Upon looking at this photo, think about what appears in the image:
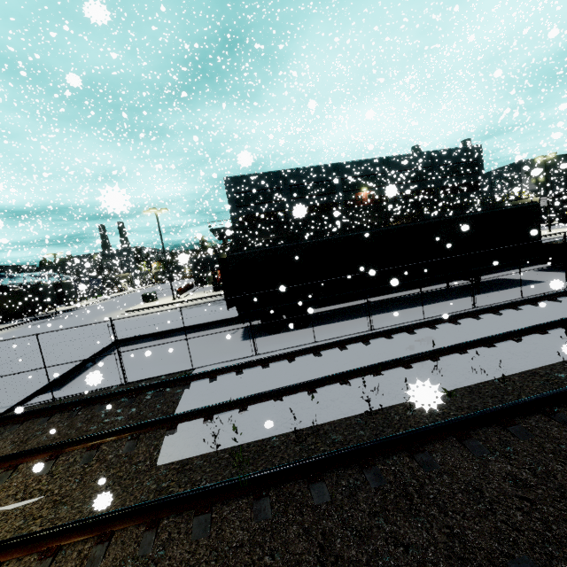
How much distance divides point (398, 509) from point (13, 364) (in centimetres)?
1769

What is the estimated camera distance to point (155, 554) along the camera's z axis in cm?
321

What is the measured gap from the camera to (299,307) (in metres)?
13.0

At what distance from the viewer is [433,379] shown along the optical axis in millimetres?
5984

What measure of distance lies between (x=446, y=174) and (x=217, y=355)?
48630 mm

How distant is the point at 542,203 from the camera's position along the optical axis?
66.2 meters

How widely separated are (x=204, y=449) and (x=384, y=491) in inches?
122

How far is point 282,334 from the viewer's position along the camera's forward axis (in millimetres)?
12773

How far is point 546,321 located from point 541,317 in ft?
1.42

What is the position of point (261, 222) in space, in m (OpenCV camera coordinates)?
(-2.91, -8.15, 38.06)

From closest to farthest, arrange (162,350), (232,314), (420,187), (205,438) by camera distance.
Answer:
1. (205,438)
2. (162,350)
3. (232,314)
4. (420,187)

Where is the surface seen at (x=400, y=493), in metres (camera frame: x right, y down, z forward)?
(1.43, 2.56, 3.45)

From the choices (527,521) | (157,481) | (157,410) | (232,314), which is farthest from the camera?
(232,314)

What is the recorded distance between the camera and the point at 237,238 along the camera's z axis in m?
40.7

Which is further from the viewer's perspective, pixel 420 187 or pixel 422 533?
pixel 420 187

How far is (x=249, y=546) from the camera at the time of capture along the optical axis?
3129 millimetres

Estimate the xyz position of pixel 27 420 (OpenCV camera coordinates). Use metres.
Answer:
(-6.59, 3.52, 7.29)

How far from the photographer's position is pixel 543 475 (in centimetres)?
338

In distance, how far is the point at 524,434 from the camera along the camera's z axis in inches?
159

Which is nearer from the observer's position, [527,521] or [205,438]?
[527,521]

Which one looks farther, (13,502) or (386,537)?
(13,502)

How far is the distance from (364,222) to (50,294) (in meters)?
45.8

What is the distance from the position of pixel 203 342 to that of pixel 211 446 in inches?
365
